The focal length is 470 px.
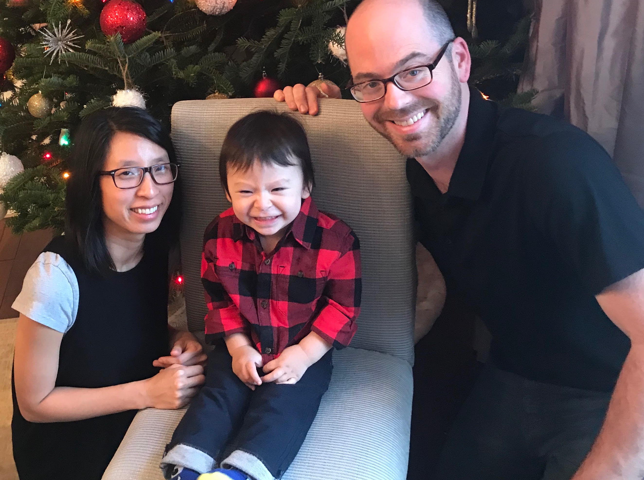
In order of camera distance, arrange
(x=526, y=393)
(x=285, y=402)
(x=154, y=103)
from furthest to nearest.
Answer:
(x=154, y=103), (x=526, y=393), (x=285, y=402)

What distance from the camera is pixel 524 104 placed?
1.26m

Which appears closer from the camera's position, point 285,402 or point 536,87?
point 285,402

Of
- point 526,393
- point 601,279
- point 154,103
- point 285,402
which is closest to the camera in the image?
point 601,279

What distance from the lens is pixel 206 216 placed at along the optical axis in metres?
1.22

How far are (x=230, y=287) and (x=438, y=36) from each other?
2.24ft

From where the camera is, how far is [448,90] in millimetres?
928

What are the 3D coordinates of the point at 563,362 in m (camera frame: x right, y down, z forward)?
(0.55, 0.28, 1.08)

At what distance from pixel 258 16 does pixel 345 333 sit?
3.29ft

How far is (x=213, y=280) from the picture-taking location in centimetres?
111

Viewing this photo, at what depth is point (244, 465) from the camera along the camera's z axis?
2.80 feet

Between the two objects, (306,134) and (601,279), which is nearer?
(601,279)

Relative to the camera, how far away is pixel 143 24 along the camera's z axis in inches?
49.0

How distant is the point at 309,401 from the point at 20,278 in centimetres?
194

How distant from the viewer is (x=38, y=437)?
46.5 inches

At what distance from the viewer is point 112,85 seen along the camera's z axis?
1402 millimetres

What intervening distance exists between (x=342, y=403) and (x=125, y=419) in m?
0.59

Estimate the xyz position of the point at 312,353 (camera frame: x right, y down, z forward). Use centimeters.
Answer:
(-2, 25, 104)

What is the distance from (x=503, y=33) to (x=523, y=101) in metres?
0.32

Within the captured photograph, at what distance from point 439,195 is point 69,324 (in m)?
0.85

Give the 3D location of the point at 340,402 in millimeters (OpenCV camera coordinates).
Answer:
(40, 362, 1051)

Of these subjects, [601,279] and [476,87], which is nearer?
[601,279]

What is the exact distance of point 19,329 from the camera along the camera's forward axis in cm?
98
